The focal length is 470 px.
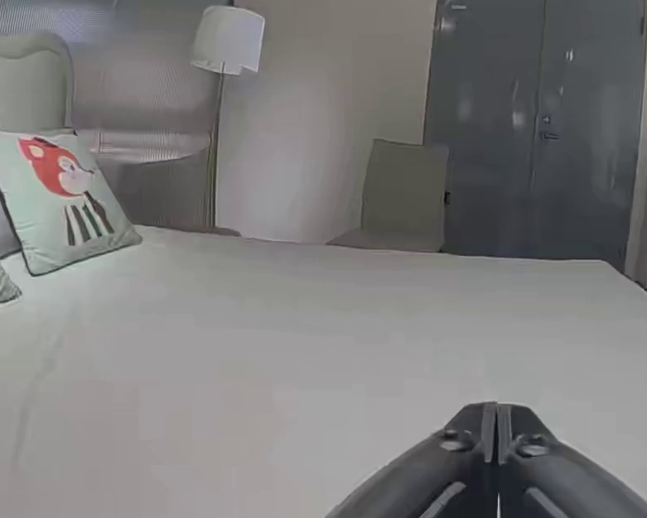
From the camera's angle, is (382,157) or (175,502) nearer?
(175,502)

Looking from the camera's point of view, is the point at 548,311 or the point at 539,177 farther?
the point at 539,177

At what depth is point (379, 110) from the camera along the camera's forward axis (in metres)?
2.842

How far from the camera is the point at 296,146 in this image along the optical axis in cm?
299.8

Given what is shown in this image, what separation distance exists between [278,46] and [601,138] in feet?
7.236

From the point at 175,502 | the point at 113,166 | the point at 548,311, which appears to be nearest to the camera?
the point at 175,502

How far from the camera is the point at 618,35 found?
2.362 m

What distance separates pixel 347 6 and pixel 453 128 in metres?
1.055

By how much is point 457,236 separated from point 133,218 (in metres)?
1.908

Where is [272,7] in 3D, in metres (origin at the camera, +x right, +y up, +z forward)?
(-0.436, 1.597, 2.858)

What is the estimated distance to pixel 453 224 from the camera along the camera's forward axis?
114.18 inches

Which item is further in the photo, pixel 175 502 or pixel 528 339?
pixel 528 339

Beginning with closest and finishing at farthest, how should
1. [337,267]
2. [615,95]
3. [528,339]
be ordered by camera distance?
[528,339] < [337,267] < [615,95]

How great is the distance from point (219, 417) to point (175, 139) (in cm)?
229.7

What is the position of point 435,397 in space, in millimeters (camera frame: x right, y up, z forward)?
(139, -186, 603)

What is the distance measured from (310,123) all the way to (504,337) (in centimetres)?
242.2

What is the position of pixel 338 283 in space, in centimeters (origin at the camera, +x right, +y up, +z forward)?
(3.3, -5.7, 110.7)

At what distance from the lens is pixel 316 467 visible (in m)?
0.477

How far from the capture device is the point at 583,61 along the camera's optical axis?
2468 mm

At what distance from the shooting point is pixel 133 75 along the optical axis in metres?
2.121

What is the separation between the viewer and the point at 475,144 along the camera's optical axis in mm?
2758

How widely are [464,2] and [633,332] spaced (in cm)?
255.2

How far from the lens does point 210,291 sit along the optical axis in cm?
102.3
